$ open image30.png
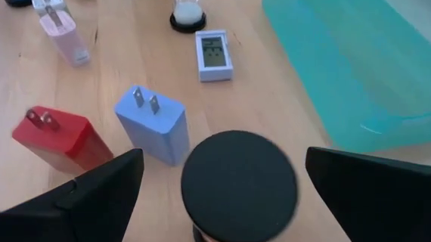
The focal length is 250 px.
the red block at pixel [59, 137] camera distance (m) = 0.16
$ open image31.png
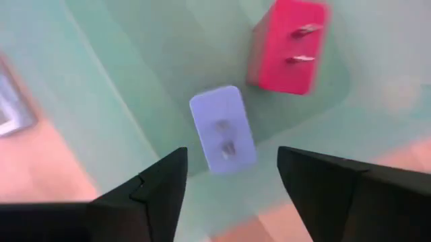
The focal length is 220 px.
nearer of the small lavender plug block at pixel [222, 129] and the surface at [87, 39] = small lavender plug block at pixel [222, 129]
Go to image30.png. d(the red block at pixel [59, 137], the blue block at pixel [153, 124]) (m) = 0.06
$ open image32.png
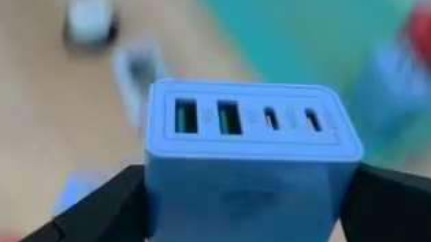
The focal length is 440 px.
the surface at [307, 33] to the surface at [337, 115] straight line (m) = 0.31
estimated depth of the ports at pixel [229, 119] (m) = 0.10
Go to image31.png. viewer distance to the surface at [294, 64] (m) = 0.11
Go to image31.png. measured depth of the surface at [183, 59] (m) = 0.17
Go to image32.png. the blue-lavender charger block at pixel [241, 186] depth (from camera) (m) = 0.09
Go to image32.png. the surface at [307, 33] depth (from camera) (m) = 0.39
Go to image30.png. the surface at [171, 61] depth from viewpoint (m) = 0.27
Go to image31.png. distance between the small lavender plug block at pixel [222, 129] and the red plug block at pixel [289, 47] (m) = 0.06
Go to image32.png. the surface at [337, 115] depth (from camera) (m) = 0.10
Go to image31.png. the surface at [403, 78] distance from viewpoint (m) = 0.17
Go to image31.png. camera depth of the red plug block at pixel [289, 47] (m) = 0.11
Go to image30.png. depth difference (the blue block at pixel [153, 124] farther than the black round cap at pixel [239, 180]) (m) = 0.07
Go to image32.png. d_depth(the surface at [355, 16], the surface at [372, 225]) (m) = 0.32
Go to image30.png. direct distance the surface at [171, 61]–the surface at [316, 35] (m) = 0.15
